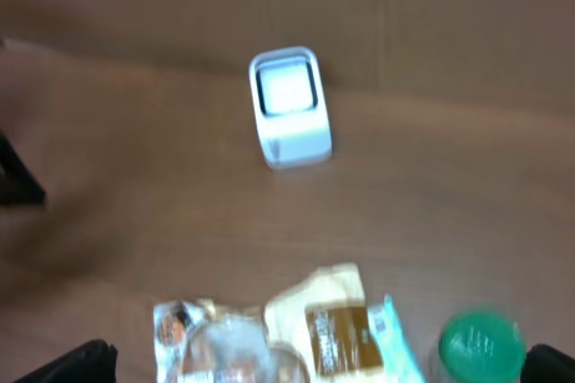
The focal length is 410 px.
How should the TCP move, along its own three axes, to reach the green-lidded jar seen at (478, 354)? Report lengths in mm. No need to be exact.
Shift 117 mm to the right, 163 mm down and 175 mm forward.
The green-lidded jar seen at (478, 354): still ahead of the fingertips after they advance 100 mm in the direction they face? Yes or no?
Yes
